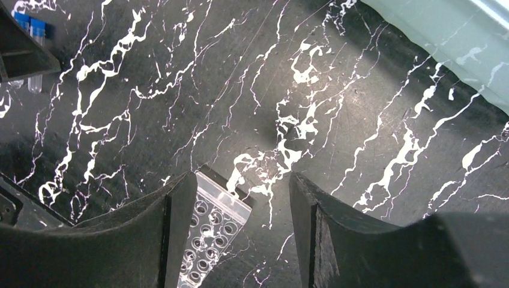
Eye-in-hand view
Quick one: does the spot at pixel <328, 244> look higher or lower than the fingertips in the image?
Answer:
lower
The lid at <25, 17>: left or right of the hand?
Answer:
left
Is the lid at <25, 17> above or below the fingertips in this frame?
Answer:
above
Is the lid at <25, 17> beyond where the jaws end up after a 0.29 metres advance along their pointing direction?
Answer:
nope
